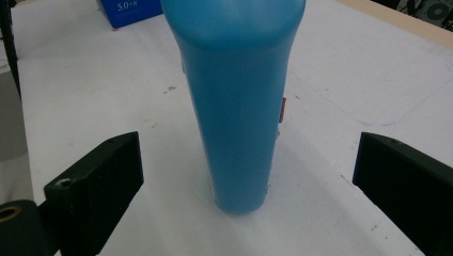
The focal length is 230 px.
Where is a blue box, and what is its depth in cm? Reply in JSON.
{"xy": [125, 12], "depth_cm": 37.0}
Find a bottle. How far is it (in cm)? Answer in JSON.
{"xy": [235, 34], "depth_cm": 6.7}
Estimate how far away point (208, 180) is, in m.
0.206
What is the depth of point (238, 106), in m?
0.090
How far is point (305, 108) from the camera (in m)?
0.254
